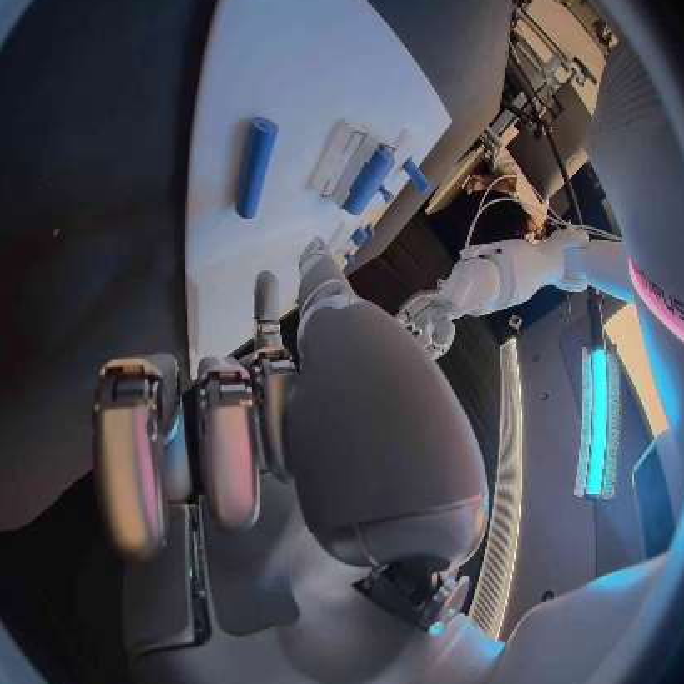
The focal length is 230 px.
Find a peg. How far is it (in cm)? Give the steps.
Position in the image: (256, 165)
Edge pixels: (243, 217), (265, 118)
Size in the image = sqrt((265 - 243)^2 + (217 - 118)^2) = 101 px
Real size ≈ 4.9 cm
Depth = focal length * real size / size in the image = 230 * 4.9 / 101 = 11.2 cm
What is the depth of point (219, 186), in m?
0.112
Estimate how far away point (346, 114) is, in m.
0.130
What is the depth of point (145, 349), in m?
0.170
